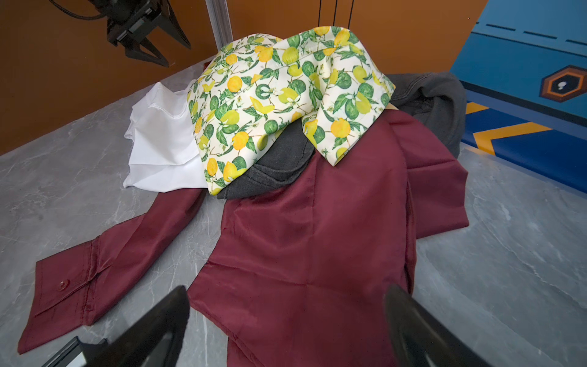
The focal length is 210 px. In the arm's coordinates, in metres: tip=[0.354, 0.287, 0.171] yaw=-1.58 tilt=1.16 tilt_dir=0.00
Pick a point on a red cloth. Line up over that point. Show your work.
Red cloth: pixel (88, 276)
Spot straight below the gripper: (288, 327)
Error right in the picture ≈ -0.237 m
Error up in the picture ≈ 0.053 m
Picture right, in the arm's axes = (cos(yaw), sin(yaw)) = (cos(-1.58), sin(-1.58)) = (-0.009, -1.000)
Picture up, in the arm's axes = (-sin(yaw), cos(yaw)) = (1.000, -0.009)
Move = error right × picture right + error up × picture up = -0.237 × (-0.009, -1.000) + 0.053 × (1.000, -0.009) = (0.055, 0.237) m
Target = tip + move = (0.354, 0.287) + (0.055, 0.237) = (0.409, 0.524) m
Distance to move = √(0.055² + 0.237²) = 0.243 m
Lined up before moving (within 0.02 m)? 0.243 ≥ 0.02, so no
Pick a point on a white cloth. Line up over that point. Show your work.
White cloth: pixel (166, 166)
Spot straight below the gripper: (288, 327)
Error right in the picture ≈ -0.171 m
Error up in the picture ≈ 0.178 m
Picture right, in the arm's axes = (cos(yaw), sin(yaw)) = (cos(-1.58), sin(-1.58)) = (-0.009, -1.000)
Picture up, in the arm's axes = (-sin(yaw), cos(yaw)) = (1.000, -0.009)
Move = error right × picture right + error up × picture up = -0.171 × (-0.009, -1.000) + 0.178 × (1.000, -0.009) = (0.180, 0.169) m
Target = tip + move = (0.354, 0.287) + (0.180, 0.169) = (0.534, 0.456) m
Distance to move = √(0.180² + 0.169²) = 0.247 m
Lined up before moving (within 0.02 m)? 0.247 ≥ 0.02, so no
